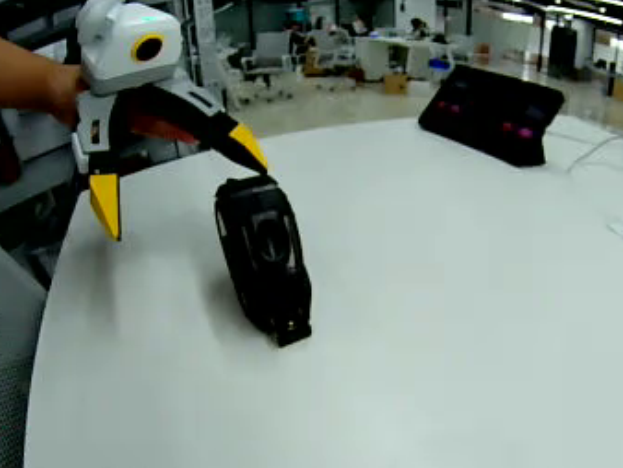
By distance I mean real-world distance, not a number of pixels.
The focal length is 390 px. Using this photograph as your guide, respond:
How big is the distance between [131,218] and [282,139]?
11.06 inches

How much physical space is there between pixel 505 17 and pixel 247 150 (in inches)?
242.88

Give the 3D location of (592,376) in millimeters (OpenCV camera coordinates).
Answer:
(171, 81, 181)

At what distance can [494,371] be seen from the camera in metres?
0.196

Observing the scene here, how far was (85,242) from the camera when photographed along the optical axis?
398 millimetres

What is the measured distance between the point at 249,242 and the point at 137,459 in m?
0.141

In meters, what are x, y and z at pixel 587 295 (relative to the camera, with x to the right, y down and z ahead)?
(0.208, 0.040, 0.240)

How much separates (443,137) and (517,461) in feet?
1.739

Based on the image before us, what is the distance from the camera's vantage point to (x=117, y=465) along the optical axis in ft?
0.528

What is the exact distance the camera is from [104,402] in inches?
7.86

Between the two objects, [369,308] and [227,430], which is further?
[369,308]

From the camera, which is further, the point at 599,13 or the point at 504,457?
the point at 599,13

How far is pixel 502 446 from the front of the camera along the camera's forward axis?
0.510 ft

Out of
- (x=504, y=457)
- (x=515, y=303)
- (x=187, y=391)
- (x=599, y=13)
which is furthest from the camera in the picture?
(x=599, y=13)

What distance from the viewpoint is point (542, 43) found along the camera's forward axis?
4522mm

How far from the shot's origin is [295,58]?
495.4cm

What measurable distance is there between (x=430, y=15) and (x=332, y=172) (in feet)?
19.203

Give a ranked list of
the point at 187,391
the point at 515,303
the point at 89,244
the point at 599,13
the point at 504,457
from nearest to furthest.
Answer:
the point at 504,457 < the point at 187,391 < the point at 515,303 < the point at 89,244 < the point at 599,13

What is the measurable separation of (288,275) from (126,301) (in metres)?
0.153

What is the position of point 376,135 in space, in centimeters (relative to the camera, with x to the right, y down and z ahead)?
(10.2, -15.9, 60.6)

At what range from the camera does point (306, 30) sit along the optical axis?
200.31 inches

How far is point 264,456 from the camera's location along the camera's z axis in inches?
6.53
